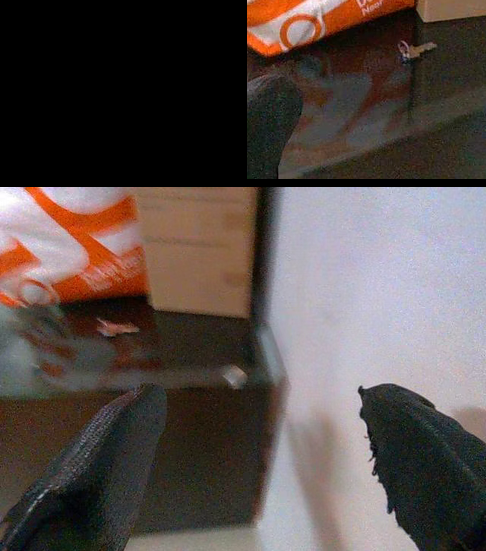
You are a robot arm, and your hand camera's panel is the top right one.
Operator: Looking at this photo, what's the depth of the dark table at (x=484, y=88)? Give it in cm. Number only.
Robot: 41.2
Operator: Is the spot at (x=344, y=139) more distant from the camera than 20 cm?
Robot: Yes.
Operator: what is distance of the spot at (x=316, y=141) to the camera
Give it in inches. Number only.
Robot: 14.9
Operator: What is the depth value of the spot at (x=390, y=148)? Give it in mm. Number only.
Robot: 371
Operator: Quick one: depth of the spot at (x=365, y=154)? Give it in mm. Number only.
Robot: 362
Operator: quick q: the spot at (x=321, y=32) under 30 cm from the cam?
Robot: No.
